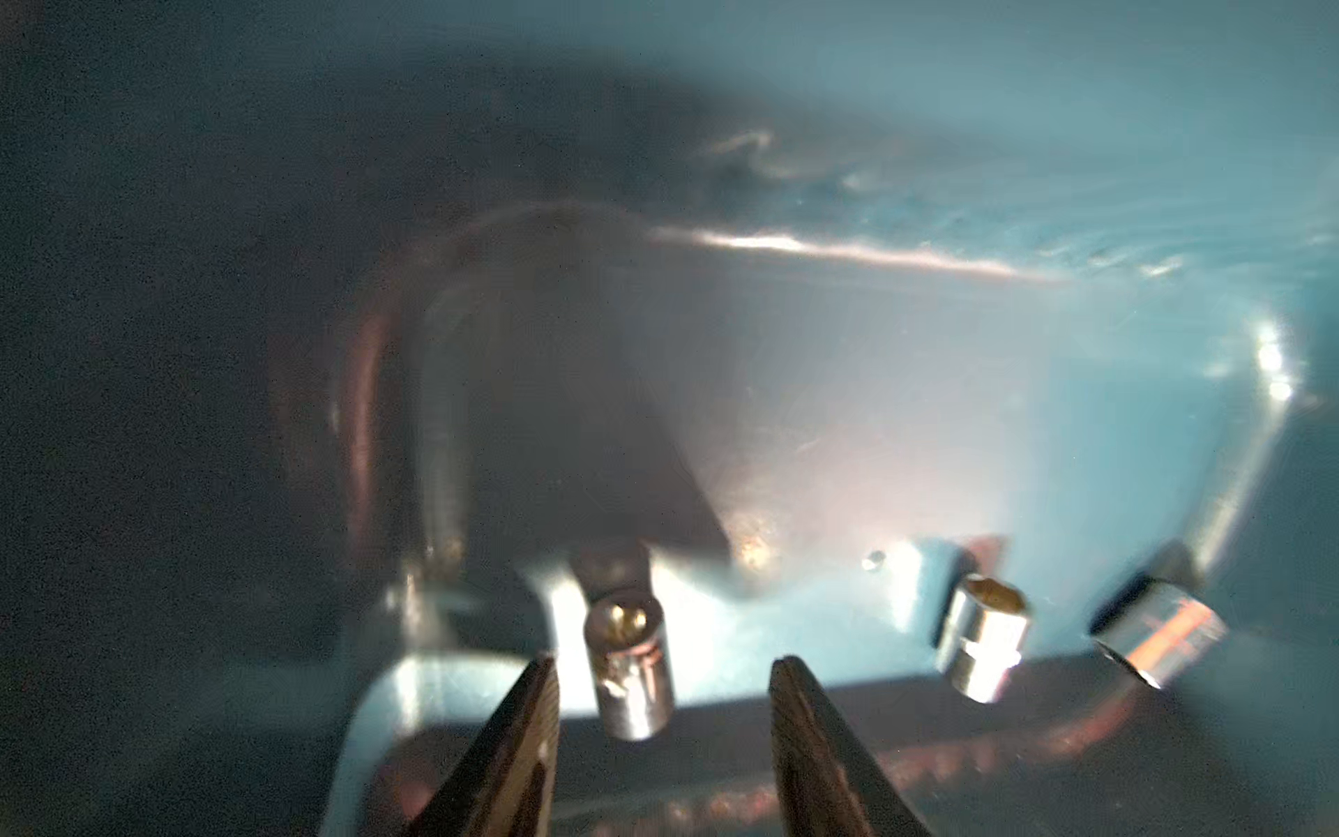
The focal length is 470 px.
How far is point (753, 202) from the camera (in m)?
0.078
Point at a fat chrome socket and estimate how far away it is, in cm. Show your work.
Location: (987, 620)
Edges: (964, 695), (1000, 583)
Size in the image = sqrt((1000 - 964)**2 + (695 - 583)**2) = 118 px
Actual size ~ 2.9 cm
Distance = focal length * actual size / size in the image = 470 * 2.9 / 118 = 11.6 cm
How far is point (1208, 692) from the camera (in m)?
0.139
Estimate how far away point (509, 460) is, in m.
0.086
